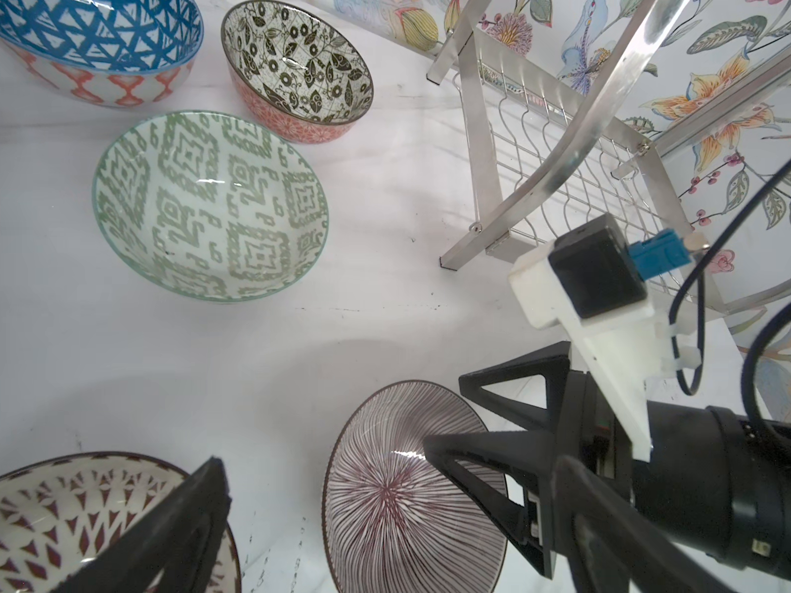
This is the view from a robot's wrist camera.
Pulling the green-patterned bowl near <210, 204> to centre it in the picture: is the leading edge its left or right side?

right

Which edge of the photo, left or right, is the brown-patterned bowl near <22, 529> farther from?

right

